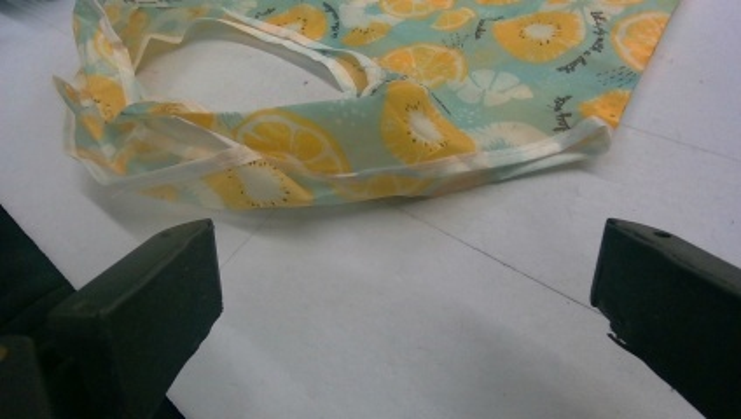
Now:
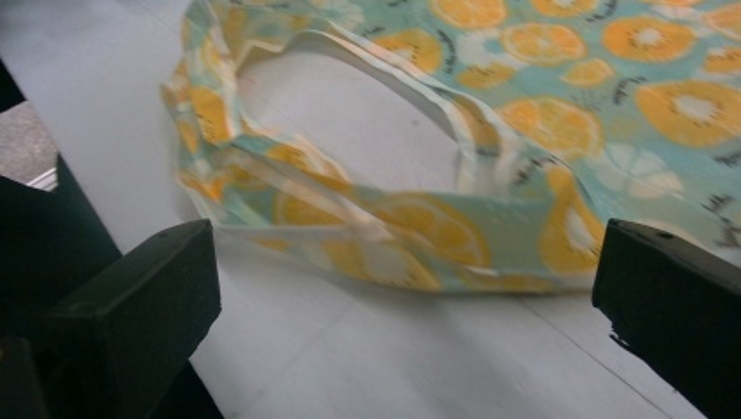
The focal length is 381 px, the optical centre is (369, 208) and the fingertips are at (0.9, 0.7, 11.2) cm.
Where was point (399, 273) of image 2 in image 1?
[274, 191]
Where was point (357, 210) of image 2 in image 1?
[226, 139]
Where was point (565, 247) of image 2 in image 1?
[409, 138]
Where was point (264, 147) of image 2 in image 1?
[147, 107]
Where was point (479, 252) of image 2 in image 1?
[336, 156]
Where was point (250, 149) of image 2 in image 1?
[135, 111]
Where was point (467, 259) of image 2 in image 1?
[329, 166]
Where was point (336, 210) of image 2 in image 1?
[210, 145]
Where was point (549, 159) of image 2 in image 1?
[398, 76]
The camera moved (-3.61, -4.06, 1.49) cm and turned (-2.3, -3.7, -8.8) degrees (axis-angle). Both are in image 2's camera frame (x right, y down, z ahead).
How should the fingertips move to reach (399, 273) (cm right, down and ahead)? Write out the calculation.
In image 1: (274, 191)
Lens distortion: small
Without the rotation = (274, 191) rotated by (2.3, 3.7, 8.8) degrees = (304, 164)
Disparity in y = 164 - 273 = -109 px
Pixels from centre = 164 - 208 = -44 px
Depth = (focal length * move down - pixels from centre * move ahead) / disparity = (381 * (-4.06) - (-44) * 1.49) / (-109) = (-1546.86 - (-65.56)) / (-109) = -1481.3 / (-109) = 13.6 cm
Right of the camera = (x - centre x) * depth / focal length = (399 - 369) * 13.6 / 381 = 1.1 cm
Down from the camera = (y - centre y) * depth / focal length = (273 - 208) * 13.6 / 381 = 2.3 cm
From the fingertips = (right, down, depth) - fingertips = (1.1, 2.3, 13.6) - (0.9, 0.7, 11.2) = (0.2, 1.6, 2.4) cm
If I closed now, would that point be between the fingertips? no
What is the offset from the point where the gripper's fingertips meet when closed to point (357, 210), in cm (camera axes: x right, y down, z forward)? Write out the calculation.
In image 1: (226, 139)
Lens distortion: small
Without the rotation = (226, 139) rotated by (2.3, 3.7, 8.8) degrees = (265, 106)
Disparity in y = 106 - 210 = -104 px
Pixels from centre = 106 - 208 = -102 px
Depth = (focal length * move down - pixels from centre * move ahead) / disparity = (381 * (-4.06) - (-102) * 1.49) / (-104) = (-1546.86 - (-151.98)) / (-104) = -1394.88 / (-104) = 13.4 cm
Right of the camera = (x - centre x) * depth / focal length = (357 - 369) * 13.4 / 381 = -0.4 cm
Down from the camera = (y - centre y) * depth / focal length = (210 - 208) * 13.4 / 381 = 0.1 cm
From the fingertips = (right, down, depth) - fingertips = (-0.4, 0.1, 13.4) - (0.9, 0.7, 11.2) = (-1.3, -0.6, 2.2) cm
If I closed now, would that point be between the fingertips? no
